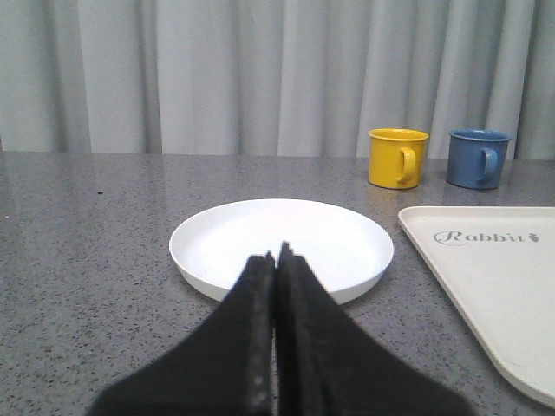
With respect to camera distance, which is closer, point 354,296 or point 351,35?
point 354,296

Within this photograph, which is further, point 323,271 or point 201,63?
point 201,63

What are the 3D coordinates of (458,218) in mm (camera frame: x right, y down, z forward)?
(191, 32, 455)

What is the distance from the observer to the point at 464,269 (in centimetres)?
34.9

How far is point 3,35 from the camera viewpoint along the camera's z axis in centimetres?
66.6

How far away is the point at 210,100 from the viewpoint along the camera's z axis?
2.311 feet

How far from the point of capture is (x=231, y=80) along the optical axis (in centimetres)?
69.7

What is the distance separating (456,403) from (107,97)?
2.402 feet

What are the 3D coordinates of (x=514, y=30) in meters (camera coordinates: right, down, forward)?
(0.372, -0.249, 0.675)

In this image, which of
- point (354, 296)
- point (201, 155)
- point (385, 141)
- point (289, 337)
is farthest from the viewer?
point (201, 155)

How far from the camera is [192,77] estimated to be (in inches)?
27.28

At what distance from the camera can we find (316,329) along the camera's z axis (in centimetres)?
7.9

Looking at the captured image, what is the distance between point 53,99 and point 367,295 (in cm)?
63.6

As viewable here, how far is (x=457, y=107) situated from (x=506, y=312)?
0.492 m

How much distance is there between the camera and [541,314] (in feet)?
0.945

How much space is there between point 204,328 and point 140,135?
2.275 ft

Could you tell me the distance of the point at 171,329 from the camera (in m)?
0.271

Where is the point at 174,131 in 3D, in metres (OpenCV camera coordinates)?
(-0.175, -0.097, 0.720)

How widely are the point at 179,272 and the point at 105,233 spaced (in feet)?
0.377

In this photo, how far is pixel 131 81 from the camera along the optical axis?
696mm

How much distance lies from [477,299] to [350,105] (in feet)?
1.549

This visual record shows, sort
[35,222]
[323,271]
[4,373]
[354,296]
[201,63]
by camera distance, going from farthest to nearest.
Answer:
[201,63]
[35,222]
[323,271]
[354,296]
[4,373]

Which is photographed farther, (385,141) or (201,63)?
(201,63)
